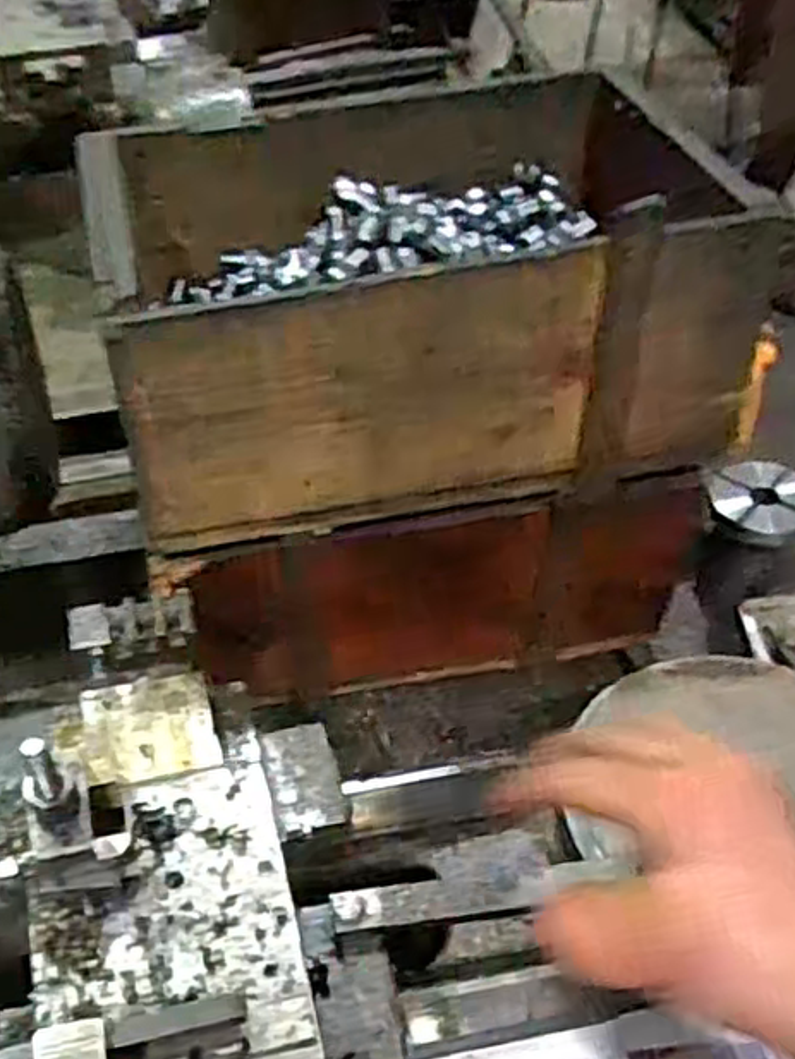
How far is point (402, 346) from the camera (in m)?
0.562
